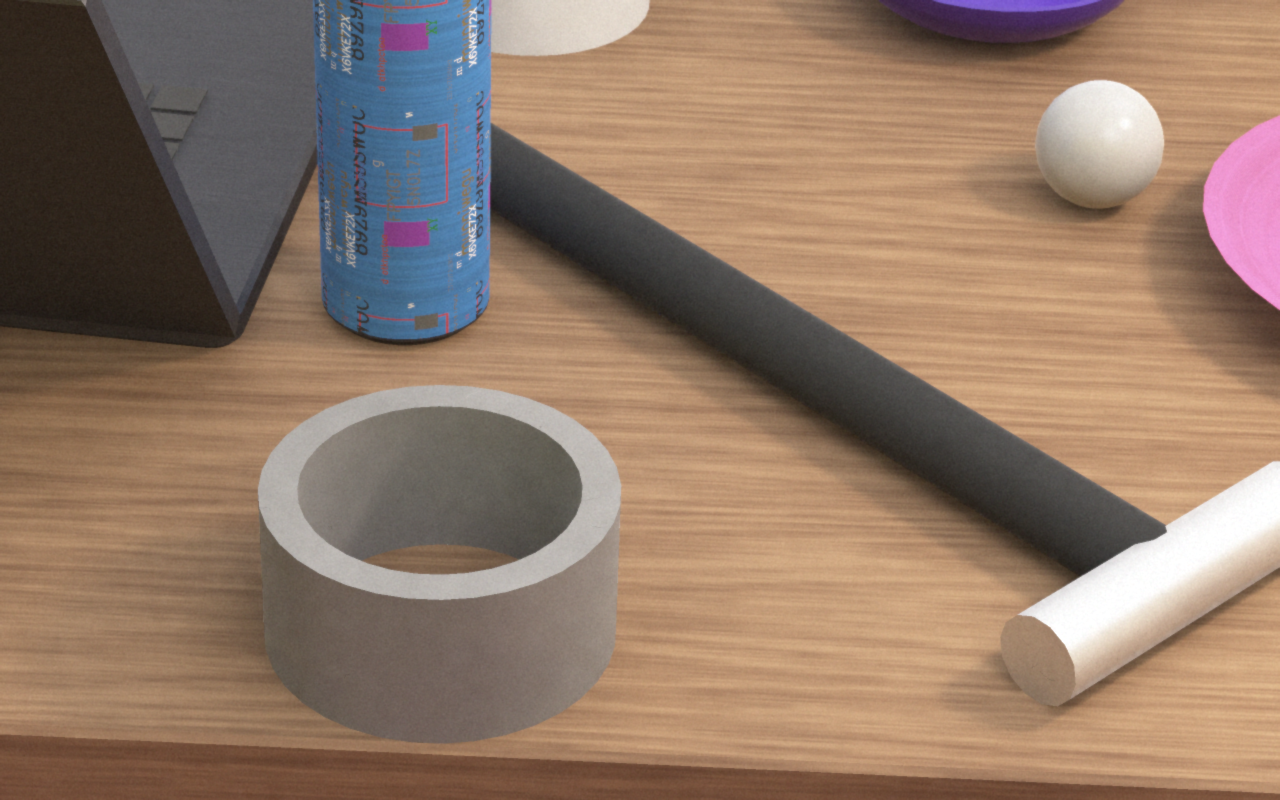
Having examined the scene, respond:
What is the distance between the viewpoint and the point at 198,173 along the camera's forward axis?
103.6cm

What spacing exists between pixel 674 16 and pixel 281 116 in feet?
0.564

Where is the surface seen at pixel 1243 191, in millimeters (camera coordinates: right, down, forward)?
(200, -69, 1036)

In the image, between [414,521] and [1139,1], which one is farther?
[1139,1]

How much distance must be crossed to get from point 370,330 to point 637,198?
0.127 m

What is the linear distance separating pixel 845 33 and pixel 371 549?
0.358 metres

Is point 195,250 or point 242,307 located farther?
point 242,307

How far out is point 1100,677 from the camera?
840 mm

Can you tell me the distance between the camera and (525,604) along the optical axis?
0.805m

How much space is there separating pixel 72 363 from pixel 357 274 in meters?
0.092

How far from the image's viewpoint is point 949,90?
1125 millimetres

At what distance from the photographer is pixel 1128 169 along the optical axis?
103.5 cm

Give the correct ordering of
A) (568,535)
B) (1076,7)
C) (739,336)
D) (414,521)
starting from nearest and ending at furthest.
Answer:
(568,535) < (414,521) < (739,336) < (1076,7)

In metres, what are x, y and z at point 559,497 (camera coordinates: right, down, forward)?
(-0.022, 0.027, 0.863)

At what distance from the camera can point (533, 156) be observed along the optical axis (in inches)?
40.39

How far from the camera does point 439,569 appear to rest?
88.4cm

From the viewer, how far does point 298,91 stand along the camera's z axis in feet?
3.557
